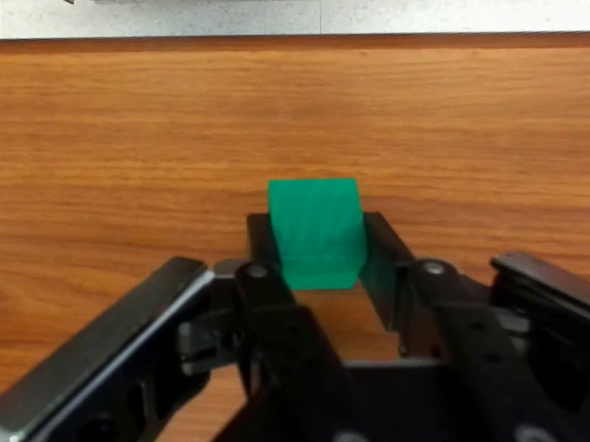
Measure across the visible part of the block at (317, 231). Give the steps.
Real span: about 3.5 cm
Endpoints: (316, 180), (319, 289)
Apparent span = sqrt((319 - 316)^2 + (289 - 180)^2) = 109 px
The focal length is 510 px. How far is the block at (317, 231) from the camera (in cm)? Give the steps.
Distance from the camera = focal length * real span / apparent span = 510 * 3.5 / 109 = 16.4 cm
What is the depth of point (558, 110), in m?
0.205
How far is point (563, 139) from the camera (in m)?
0.207
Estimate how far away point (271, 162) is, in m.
0.223
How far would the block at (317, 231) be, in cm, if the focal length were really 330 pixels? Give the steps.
Distance from the camera = focal length * real span / apparent span = 330 * 3.5 / 109 = 10.6 cm
